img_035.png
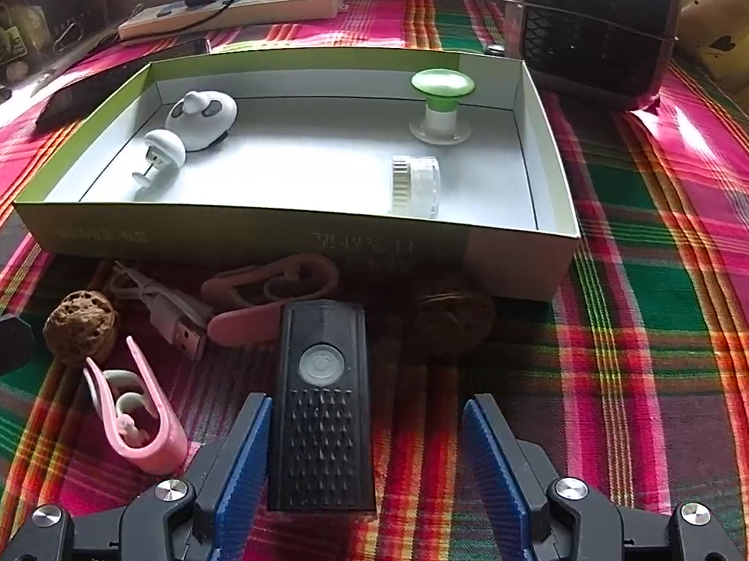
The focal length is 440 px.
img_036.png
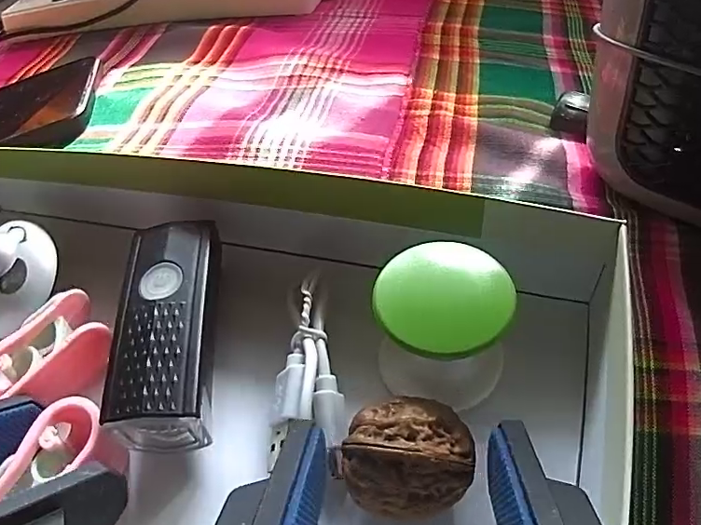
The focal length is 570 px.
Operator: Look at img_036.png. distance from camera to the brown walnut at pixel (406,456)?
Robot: About 11.3 cm.
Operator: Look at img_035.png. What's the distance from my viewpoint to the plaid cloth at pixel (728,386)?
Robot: About 12.9 cm.
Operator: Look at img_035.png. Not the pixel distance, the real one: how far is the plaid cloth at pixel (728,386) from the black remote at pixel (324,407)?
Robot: About 15.7 cm.
